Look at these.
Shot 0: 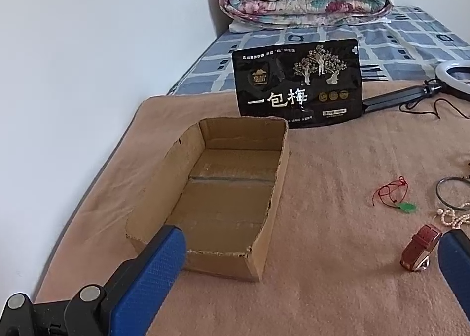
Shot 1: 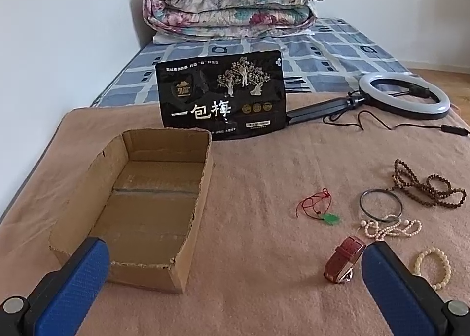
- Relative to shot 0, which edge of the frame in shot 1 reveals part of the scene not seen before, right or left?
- Right.
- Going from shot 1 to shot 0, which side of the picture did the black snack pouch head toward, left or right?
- Right.
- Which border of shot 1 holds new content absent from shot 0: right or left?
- Right.
